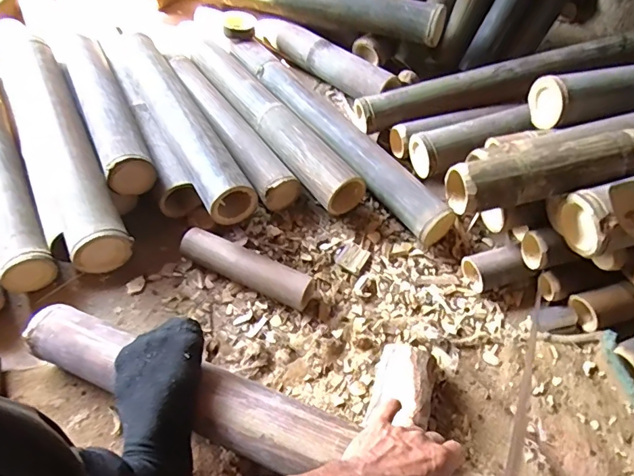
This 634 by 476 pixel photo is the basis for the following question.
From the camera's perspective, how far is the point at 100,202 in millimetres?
669

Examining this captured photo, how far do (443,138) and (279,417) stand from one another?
19.05 inches

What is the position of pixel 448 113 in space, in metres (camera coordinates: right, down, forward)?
(0.237, -0.225, 0.835)

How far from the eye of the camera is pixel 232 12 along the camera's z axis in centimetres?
105.1

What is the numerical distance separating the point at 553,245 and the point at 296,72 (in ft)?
2.206

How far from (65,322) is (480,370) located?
0.573m

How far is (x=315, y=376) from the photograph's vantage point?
2.109 ft

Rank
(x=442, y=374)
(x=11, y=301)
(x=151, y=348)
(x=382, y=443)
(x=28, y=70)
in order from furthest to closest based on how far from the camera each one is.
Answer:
(x=28, y=70)
(x=11, y=301)
(x=442, y=374)
(x=151, y=348)
(x=382, y=443)

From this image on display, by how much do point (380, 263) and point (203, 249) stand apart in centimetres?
28.1

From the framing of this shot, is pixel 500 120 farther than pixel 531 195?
Yes

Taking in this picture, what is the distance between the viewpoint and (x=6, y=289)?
27.73 inches

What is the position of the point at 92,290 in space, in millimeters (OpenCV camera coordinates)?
(-361, 84, 743)

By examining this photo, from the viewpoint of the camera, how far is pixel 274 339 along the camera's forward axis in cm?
67.6

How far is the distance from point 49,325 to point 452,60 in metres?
0.909

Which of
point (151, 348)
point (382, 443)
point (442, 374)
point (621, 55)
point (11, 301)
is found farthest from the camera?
point (621, 55)

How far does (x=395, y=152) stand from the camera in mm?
838

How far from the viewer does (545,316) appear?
669mm

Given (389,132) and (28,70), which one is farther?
(28,70)

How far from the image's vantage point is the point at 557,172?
542mm

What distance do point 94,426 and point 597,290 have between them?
718 mm

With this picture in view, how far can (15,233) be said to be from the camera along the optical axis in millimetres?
719

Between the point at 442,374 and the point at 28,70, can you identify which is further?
the point at 28,70

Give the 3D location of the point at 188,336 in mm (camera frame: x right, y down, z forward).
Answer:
(-149, 114, 536)
